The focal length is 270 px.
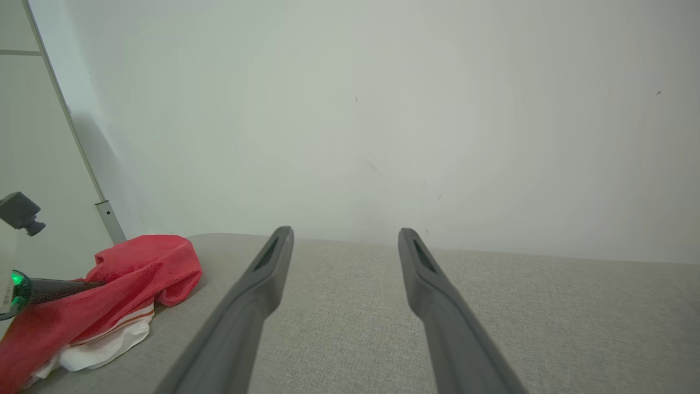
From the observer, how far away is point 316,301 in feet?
1.029

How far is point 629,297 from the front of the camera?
0.883 feet

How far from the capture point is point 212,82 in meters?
0.750

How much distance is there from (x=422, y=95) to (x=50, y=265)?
125.8 centimetres

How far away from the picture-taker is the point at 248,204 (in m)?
0.873

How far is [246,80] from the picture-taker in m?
0.710

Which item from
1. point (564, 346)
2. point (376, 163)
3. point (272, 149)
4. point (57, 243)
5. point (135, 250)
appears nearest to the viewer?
point (564, 346)

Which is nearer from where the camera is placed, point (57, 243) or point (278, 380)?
point (278, 380)

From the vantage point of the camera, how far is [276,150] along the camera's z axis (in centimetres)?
75.9

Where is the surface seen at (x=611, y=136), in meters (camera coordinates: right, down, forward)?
(0.495, -0.114, 0.485)

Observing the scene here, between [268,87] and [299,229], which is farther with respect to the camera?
[299,229]

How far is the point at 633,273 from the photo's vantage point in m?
0.308

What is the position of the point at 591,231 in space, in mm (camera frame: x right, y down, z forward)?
(519, 75, 557)

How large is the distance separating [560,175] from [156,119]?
3.751 ft

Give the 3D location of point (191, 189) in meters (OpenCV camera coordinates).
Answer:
(-0.551, -0.027, 0.939)

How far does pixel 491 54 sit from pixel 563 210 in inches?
14.10

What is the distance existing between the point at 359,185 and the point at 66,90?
3.988 ft

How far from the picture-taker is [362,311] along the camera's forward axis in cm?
28.9

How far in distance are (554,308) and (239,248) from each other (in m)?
0.462

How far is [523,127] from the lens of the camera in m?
0.533

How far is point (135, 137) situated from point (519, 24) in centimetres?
117.5

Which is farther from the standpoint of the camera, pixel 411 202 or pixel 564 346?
pixel 411 202

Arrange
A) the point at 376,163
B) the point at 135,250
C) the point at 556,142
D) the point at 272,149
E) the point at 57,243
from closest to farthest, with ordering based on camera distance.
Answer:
the point at 135,250 → the point at 556,142 → the point at 376,163 → the point at 272,149 → the point at 57,243
